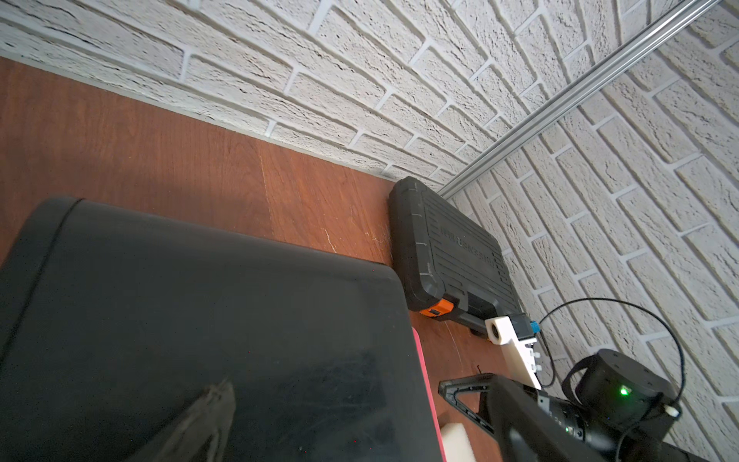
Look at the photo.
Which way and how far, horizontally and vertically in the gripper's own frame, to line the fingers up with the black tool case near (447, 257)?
16.1 centimeters right, 16.6 centimeters down
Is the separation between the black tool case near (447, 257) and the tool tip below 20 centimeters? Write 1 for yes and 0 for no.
0
